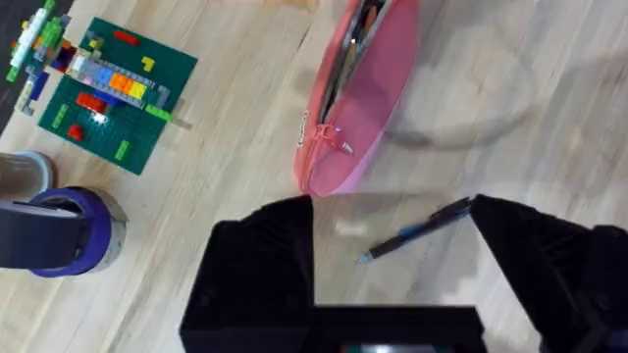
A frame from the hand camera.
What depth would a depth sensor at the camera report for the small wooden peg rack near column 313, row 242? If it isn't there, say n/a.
n/a
Where in the image do you see the pen, and how far from the camera (in mm)? If it isn't there, say n/a.
column 417, row 230, 379 mm
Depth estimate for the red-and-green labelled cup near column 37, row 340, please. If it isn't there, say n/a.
n/a
